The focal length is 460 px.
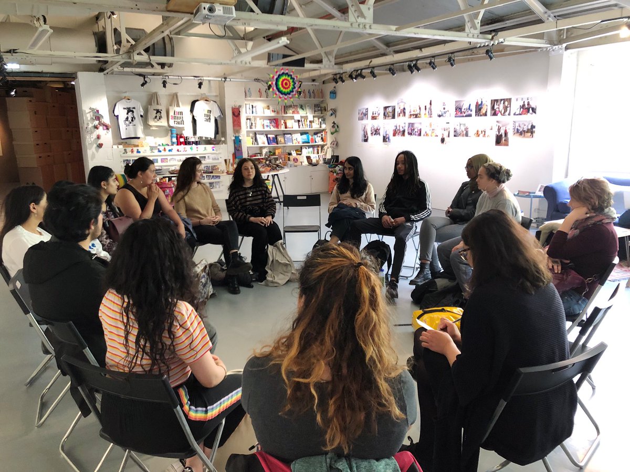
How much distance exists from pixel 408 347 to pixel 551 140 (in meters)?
5.11

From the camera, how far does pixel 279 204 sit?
917 centimetres

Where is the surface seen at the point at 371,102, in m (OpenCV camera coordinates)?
(1.23, -2.92, 10.07)

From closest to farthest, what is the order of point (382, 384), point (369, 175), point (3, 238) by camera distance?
point (382, 384) < point (3, 238) < point (369, 175)

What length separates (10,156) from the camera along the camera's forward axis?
43.7ft

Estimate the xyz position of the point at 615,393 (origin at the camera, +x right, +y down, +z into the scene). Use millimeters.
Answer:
(1731, 908, 2662)

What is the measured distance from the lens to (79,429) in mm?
2414

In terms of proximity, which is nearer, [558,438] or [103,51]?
[558,438]

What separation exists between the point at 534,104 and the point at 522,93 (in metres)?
0.29

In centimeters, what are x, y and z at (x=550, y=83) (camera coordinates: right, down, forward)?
(344, -223, 676)

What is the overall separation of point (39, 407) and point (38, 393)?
12.0 inches

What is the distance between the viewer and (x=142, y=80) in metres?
9.60

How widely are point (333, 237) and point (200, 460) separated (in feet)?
10.4

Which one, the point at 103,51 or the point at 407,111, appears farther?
the point at 407,111

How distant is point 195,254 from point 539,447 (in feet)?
15.3

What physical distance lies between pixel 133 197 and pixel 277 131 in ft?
24.3

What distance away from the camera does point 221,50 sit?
33.3 feet

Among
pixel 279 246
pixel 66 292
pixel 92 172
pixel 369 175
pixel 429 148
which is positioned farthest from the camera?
pixel 369 175

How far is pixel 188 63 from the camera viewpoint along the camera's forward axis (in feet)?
32.2

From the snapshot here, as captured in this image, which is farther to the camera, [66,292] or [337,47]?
[337,47]

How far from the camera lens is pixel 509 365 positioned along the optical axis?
1.61 m

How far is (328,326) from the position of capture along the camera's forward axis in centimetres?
117

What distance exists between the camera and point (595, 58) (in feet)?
21.7
